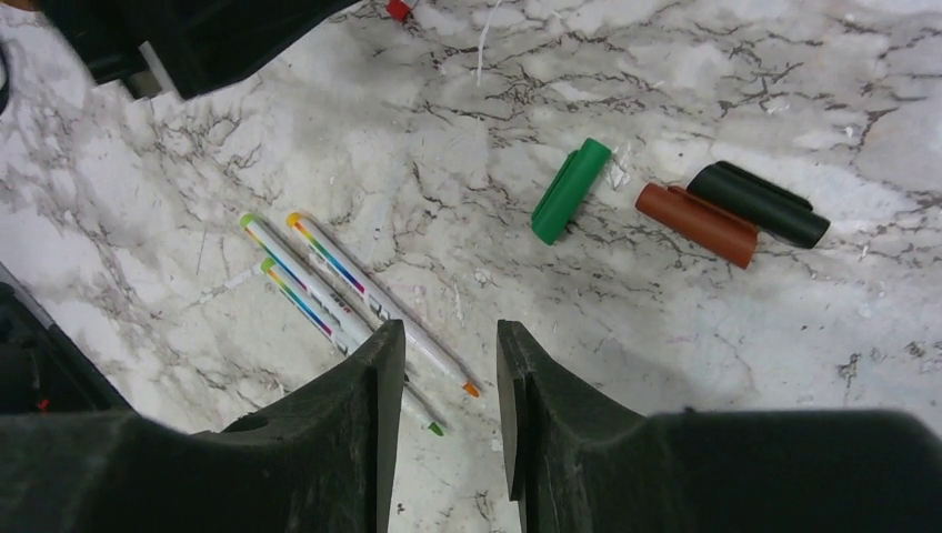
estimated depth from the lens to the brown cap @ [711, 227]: 6.2 inches
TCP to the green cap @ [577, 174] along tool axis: 2.4 inches
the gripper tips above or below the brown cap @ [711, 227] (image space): below
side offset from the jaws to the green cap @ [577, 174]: right: 1.8 inches
